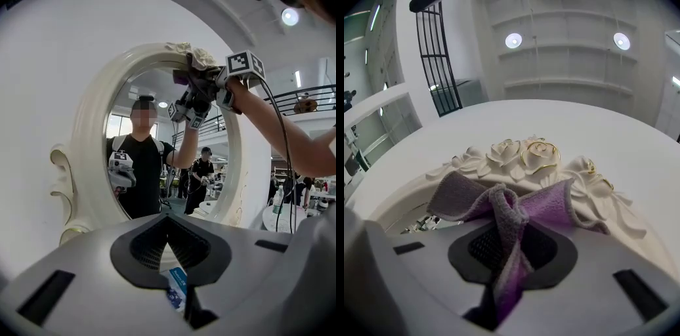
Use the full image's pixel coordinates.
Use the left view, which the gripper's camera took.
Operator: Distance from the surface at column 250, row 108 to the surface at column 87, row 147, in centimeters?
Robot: 35.4
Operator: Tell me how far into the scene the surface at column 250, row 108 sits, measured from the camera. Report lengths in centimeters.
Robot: 18.5
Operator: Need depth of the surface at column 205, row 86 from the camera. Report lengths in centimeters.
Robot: 25.1
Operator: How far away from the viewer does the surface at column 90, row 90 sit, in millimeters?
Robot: 110
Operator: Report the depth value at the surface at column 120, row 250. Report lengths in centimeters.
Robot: 4.7
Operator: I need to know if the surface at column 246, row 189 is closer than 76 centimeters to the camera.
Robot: Yes.
